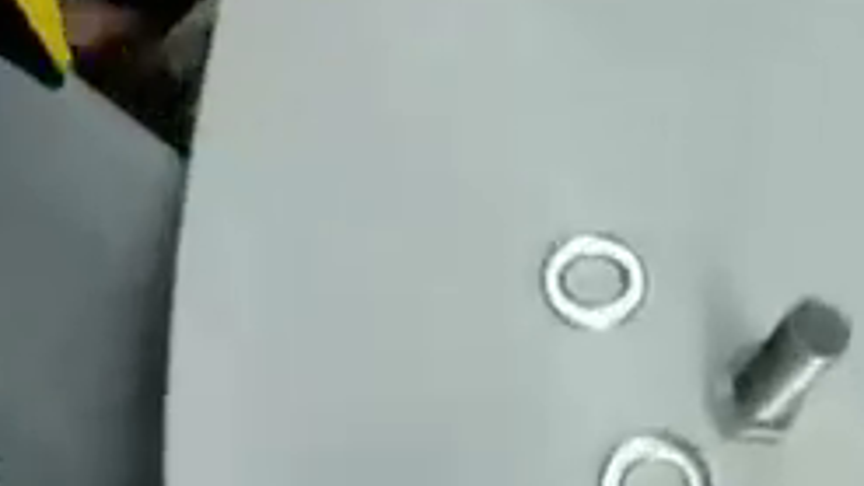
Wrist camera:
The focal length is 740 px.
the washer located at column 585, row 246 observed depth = 0.266 m
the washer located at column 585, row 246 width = 0.036 m
